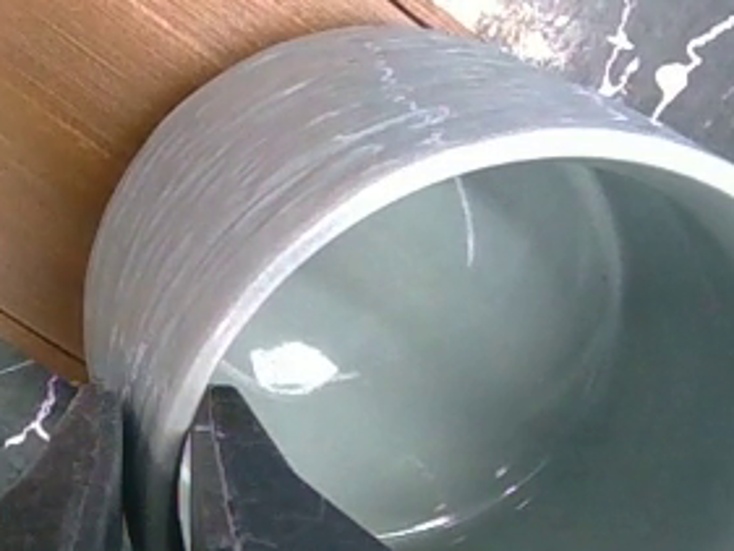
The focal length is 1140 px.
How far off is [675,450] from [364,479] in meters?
0.058

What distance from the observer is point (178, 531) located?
127 millimetres

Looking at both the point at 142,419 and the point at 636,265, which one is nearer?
the point at 142,419

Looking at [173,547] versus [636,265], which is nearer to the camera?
[173,547]

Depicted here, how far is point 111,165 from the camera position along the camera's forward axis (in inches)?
8.31

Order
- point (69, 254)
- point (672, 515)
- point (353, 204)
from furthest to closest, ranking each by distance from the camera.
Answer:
point (69, 254)
point (672, 515)
point (353, 204)

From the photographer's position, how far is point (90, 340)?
18.3 cm

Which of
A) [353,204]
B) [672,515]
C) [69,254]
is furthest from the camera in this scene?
[69,254]

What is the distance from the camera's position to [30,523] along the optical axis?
0.302ft

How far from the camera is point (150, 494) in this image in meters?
0.126

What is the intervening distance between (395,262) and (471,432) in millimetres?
35

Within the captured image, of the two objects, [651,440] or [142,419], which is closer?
[142,419]

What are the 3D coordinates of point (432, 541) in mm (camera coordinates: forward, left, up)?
(219, -11, -50)

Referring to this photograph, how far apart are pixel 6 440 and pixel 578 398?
12.5 centimetres

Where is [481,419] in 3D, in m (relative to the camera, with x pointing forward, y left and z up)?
(0.222, -0.021, -0.027)

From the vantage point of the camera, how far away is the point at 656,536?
18.7 centimetres

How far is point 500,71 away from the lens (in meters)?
0.156

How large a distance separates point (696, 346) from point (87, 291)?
0.336 feet

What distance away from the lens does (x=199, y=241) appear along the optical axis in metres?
0.143

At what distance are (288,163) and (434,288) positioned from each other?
8.4 cm

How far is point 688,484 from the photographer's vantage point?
18.5cm

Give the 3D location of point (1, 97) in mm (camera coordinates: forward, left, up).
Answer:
(202, 68, 33)

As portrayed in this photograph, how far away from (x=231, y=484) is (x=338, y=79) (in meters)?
0.075
